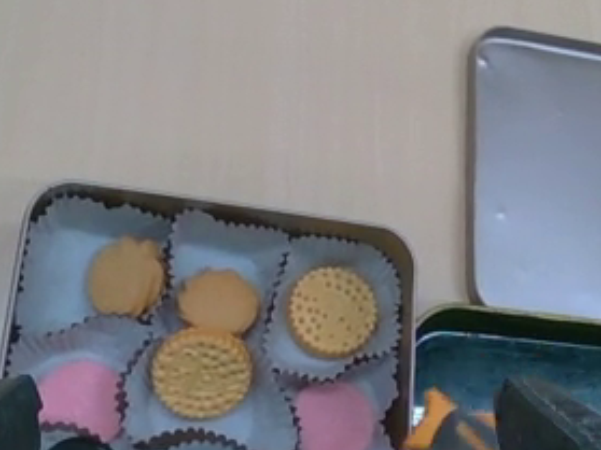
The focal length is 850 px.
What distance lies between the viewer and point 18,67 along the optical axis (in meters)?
0.447

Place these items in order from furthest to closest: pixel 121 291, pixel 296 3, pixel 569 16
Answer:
pixel 569 16 → pixel 296 3 → pixel 121 291

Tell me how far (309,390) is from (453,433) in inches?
3.22

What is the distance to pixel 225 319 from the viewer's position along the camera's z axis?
404 millimetres

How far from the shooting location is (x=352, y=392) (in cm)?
41.0

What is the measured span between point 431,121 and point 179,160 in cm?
14.7

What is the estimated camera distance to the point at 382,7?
51.0 cm

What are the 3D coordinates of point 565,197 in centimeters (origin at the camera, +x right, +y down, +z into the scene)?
(15.4, -1.6, 49.3)

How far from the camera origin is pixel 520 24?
0.528 meters

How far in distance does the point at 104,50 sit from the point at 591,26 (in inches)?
11.80

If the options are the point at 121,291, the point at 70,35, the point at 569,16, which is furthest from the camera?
the point at 569,16

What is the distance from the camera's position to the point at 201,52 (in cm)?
47.3

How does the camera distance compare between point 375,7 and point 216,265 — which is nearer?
point 216,265

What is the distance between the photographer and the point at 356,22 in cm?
50.2

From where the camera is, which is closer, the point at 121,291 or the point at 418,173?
the point at 121,291

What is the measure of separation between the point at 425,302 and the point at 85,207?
0.184 meters

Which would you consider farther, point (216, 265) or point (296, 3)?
point (296, 3)

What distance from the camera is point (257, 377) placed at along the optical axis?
1.327 feet

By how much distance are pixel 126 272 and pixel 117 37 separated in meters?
0.140

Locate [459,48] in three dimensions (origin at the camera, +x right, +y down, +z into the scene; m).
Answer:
(0.095, -0.104, 0.512)

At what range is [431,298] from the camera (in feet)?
1.495

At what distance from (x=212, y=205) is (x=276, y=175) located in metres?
0.066

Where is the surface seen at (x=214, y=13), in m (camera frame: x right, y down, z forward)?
(-0.048, -0.117, 0.483)
